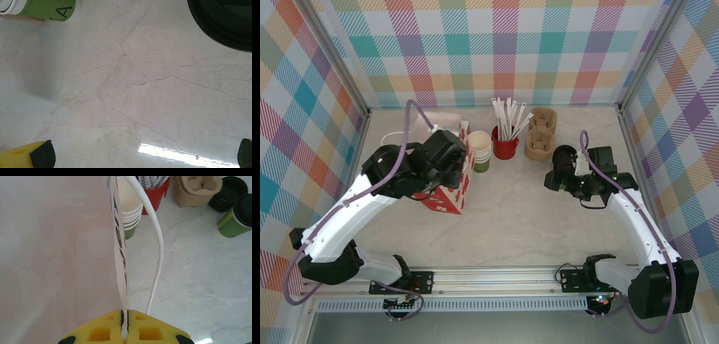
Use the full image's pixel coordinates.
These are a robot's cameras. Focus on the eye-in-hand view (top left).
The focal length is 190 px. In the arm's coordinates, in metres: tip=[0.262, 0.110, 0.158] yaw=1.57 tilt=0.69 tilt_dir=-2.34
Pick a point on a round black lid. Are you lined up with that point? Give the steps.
Round black lid: pixel (245, 2)
Going straight down, the gripper lands at: (210, 108)
Error right in the picture ≈ 0.043 m
Error up in the picture ≈ 0.074 m
Picture right, in the arm's axes = (cos(yaw), sin(yaw)) = (cos(1.57), sin(1.57)) = (0.001, 1.000)
Picture up, in the arm's axes = (-sin(yaw), cos(yaw)) = (-1.000, 0.001)
Move = error right × picture right + error up × picture up = 0.043 × (0.001, 1.000) + 0.074 × (-1.000, 0.001) = (-0.074, 0.043) m
Target = tip + move = (0.262, 0.110) + (-0.074, 0.043) = (0.188, 0.153) m
Length of the move = √((-0.074)² + 0.043²) = 0.086 m
Lined up (within 0.02 m)? 0.086 ≥ 0.02, so no
